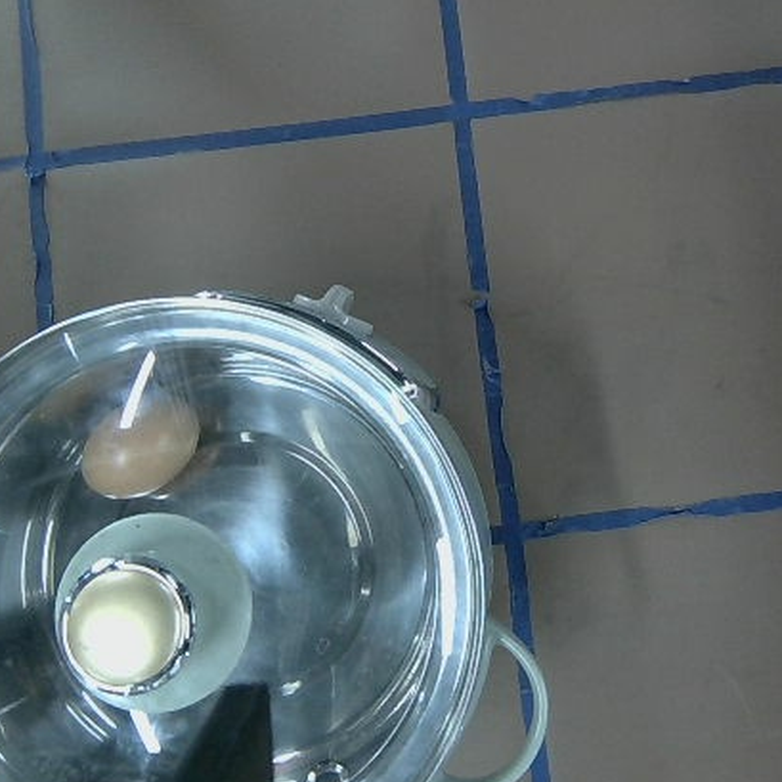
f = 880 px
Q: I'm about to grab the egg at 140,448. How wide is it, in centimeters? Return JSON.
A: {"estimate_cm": 5.6}
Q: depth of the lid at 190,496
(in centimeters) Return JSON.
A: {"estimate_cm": 42.9}
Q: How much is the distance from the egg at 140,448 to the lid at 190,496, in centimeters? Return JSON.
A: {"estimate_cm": 3.7}
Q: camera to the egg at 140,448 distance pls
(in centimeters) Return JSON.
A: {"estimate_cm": 40.7}
